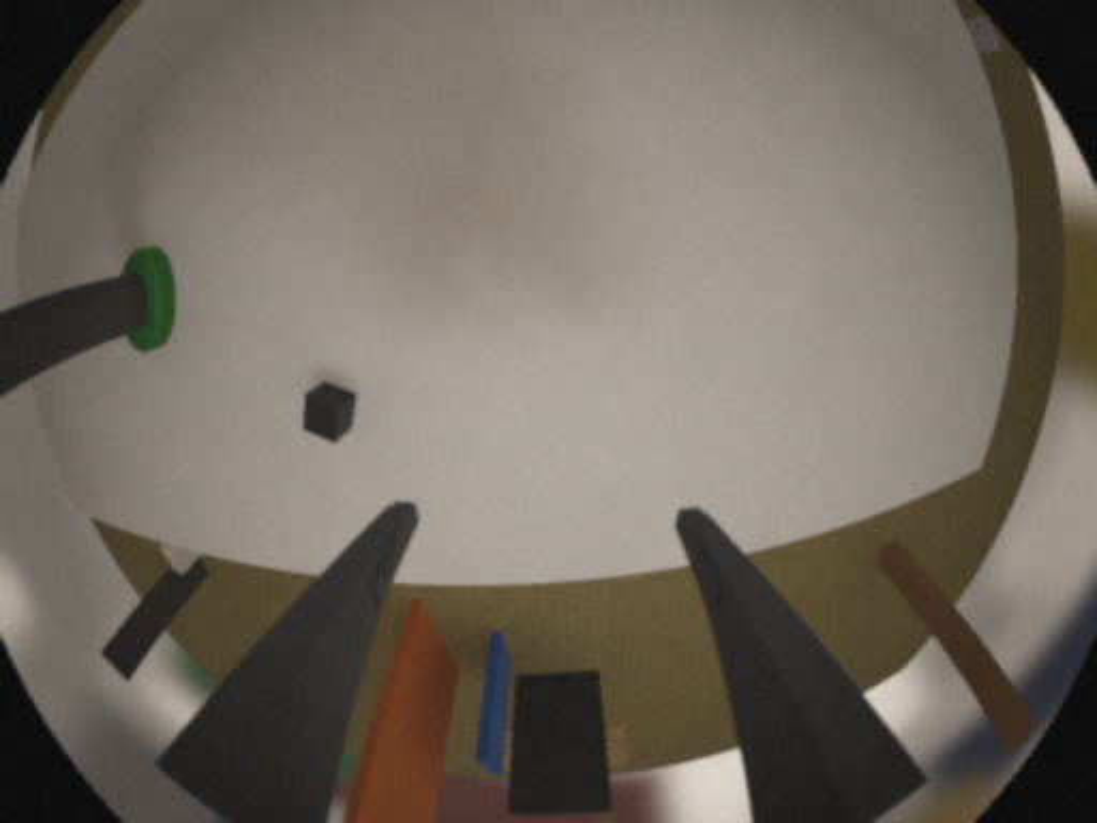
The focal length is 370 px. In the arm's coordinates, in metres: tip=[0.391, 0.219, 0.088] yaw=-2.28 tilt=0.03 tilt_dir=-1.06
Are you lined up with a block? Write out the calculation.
Block: at (328, 412)
Spot straight below the gripper: (547, 393)
Offset right in the image ≈ -0.124 m
Offset up in the image ≈ -0.004 m
Image right, in the arm's axes = (cos(yaw), sin(yaw)) = (cos(-2.28), sin(-2.28)) = (-0.651, -0.759)
Image up, in the arm's axes = (-sin(yaw), cos(yaw)) = (0.759, -0.651)
Move = offset right * image right + offset up * image up = -0.124 * (-0.651, -0.759) + (-0.004) * (0.759, -0.651) = (0.078, 0.097) m
Target = tip + move = (0.391, 0.219) + (0.078, 0.097) = (0.469, 0.316) m
Length of the move = sqrt(0.078^2 + 0.097^2) = 0.124 m
Lined up (within 0.02 m)? 0.124 >= 0.02, so no
